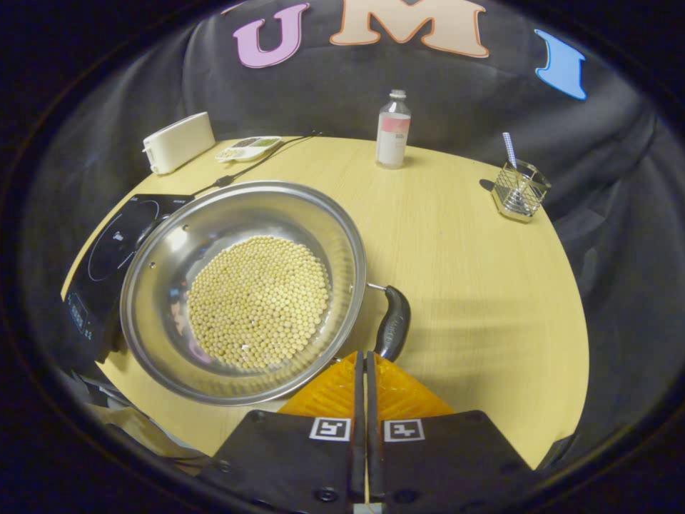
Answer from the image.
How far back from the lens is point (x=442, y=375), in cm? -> roughly 18.3 centimetres
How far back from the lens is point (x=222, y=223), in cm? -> roughly 28.5 centimetres
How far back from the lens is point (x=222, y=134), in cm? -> roughly 66.6 centimetres
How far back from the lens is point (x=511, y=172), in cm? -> roughly 31.2 centimetres
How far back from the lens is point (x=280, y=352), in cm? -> roughly 20.1 centimetres
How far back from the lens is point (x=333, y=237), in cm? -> roughly 23.5 centimetres
